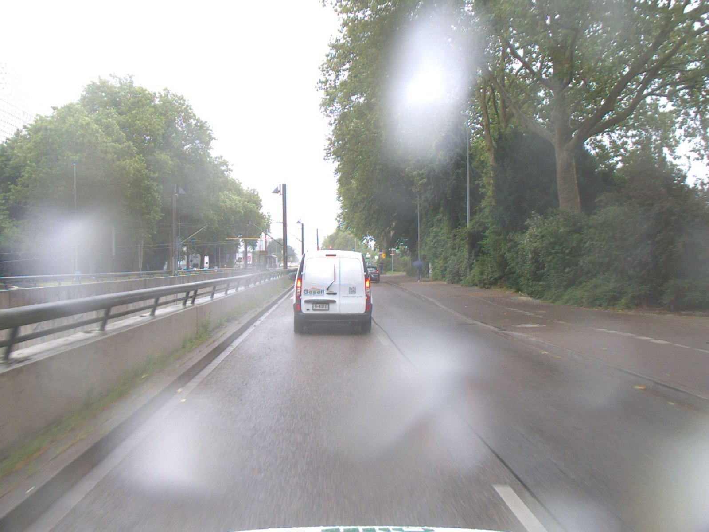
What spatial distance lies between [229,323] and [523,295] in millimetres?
18045

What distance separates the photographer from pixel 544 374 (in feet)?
34.0

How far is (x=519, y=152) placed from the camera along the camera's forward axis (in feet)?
104

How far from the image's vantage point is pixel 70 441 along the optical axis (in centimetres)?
547

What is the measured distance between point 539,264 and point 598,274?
3.92 m

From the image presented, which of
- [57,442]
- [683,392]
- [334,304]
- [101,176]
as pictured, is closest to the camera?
[57,442]

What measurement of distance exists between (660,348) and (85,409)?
31.3 ft

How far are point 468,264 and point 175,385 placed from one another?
37.2 meters

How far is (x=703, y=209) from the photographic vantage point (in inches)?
797

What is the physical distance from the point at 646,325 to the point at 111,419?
13.6 metres

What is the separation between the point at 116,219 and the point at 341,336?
67.3m

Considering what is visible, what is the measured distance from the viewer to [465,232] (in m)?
43.6

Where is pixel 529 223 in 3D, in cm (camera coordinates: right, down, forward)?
(726, -169, 2979)

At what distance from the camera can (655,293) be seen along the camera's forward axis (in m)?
21.9

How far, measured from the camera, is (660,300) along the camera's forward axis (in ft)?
71.7

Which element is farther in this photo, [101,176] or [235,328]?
[101,176]

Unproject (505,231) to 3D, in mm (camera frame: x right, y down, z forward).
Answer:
(7290, -1592, 34746)

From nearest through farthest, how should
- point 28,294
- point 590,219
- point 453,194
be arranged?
1. point 28,294
2. point 590,219
3. point 453,194

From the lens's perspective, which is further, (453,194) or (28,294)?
(453,194)

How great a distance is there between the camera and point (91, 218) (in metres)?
66.9

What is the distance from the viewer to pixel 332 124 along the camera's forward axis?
66779 mm

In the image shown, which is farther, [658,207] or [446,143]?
[446,143]

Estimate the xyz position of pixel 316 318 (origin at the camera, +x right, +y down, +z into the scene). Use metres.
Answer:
(-0.81, 1.04, 14.99)
